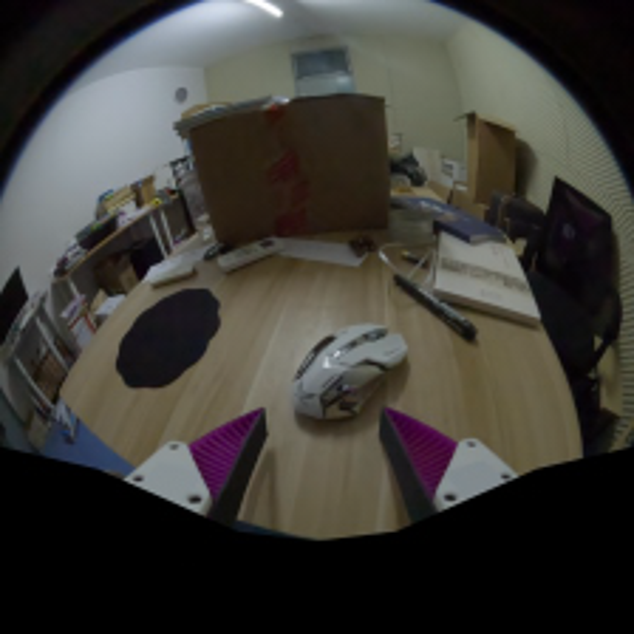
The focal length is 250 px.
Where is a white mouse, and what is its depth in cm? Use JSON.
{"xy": [335, 380], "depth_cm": 19.5}
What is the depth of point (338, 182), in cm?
45.3
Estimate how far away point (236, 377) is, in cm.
25.5
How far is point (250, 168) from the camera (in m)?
0.433
